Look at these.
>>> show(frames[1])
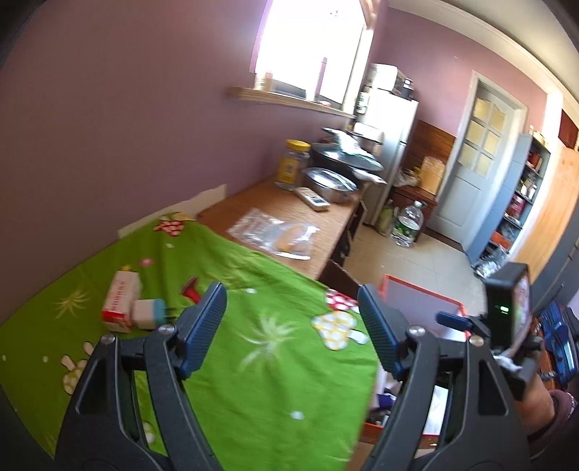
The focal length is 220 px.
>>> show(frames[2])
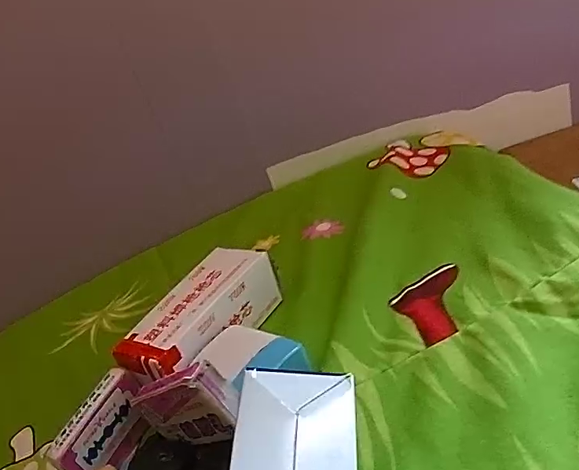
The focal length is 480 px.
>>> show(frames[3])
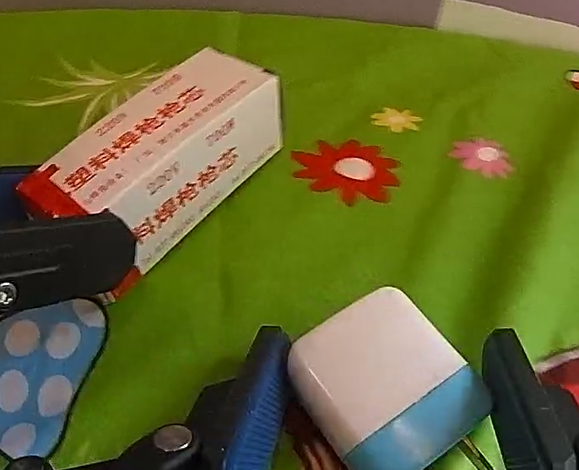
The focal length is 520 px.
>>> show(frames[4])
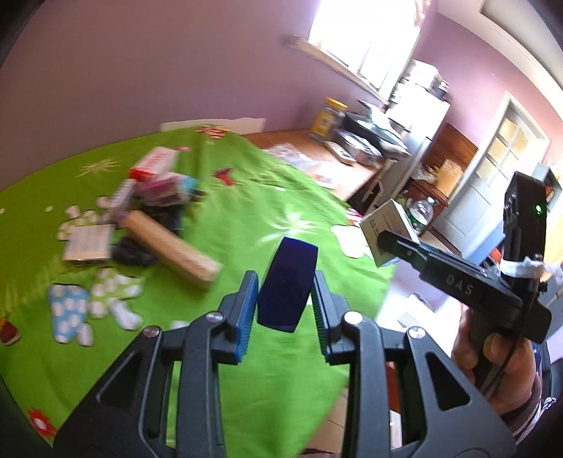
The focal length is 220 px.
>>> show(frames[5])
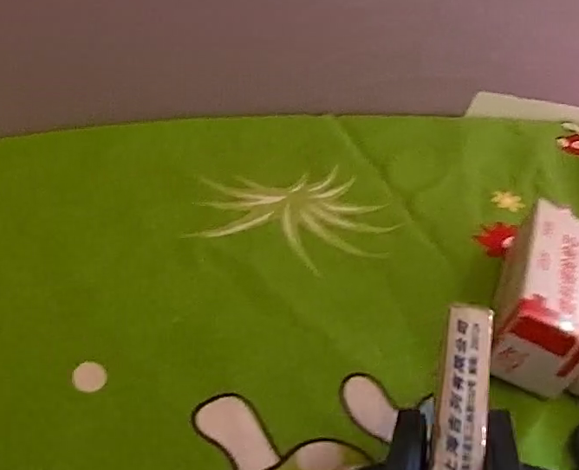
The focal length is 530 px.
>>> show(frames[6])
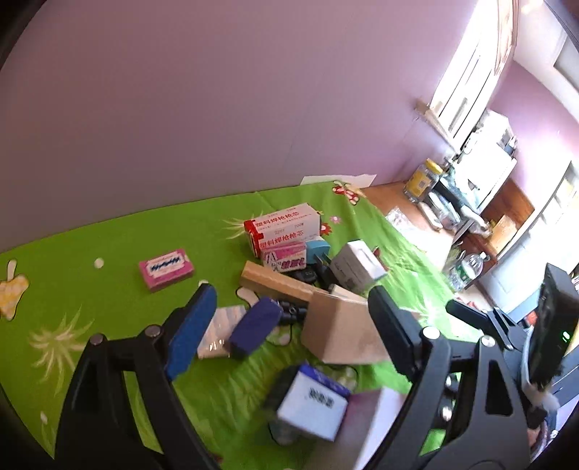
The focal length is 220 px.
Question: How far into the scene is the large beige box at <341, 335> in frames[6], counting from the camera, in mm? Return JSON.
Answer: {"result_mm": 152}

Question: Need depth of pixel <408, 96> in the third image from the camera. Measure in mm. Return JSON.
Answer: {"result_mm": 194}

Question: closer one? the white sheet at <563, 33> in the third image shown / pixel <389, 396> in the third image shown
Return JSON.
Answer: {"result": "pixel <389, 396> in the third image shown"}

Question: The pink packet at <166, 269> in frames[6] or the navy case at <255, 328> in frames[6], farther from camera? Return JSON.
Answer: {"result": "pink packet"}

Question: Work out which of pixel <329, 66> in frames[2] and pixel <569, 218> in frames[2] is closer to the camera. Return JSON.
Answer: {"result": "pixel <569, 218> in frames[2]"}

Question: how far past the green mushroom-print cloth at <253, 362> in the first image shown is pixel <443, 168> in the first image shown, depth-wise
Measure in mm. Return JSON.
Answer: {"result_mm": 1715}

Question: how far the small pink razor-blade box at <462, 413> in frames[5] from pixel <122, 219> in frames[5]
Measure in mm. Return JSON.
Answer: {"result_mm": 130}

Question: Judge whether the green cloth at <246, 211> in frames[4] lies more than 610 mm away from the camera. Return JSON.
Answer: {"result": false}

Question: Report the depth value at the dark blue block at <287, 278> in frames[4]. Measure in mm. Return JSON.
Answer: {"result_mm": 104}

